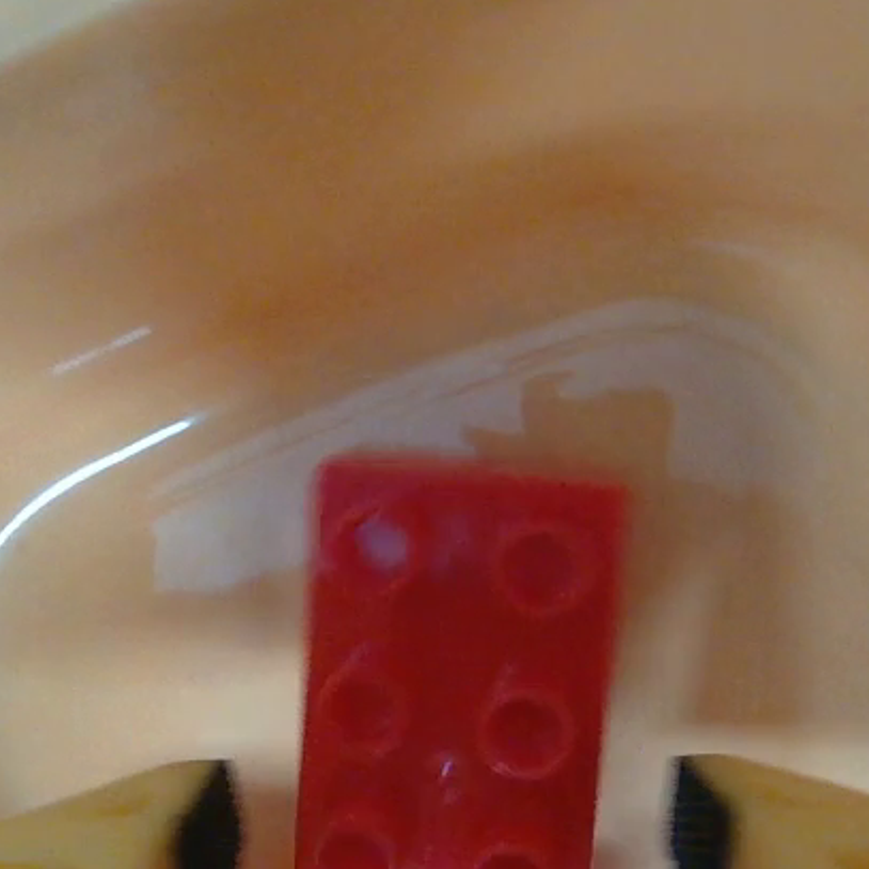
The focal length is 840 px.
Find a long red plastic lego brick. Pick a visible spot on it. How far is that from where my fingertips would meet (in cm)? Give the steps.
Where the fingertips would meet: pixel (456, 797), depth: about 9.3 cm
Long red plastic lego brick: pixel (462, 697), depth: about 8.8 cm
Forward = object depth - fingertip depth = 8.8 - 9.3 = -0.5 cm
Right of the fingertips: about 0.1 cm
Down from the fingertips: about -1.3 cm
Straight-line distance = sqrt(forward^2 + right^2 + down^2) = sqrt((-0.5)^2 + 0.1^2 + (-1.3)^2) = 1.4 cm
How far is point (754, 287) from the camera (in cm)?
9.4
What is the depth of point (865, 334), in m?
0.092
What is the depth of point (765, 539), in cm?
10.0
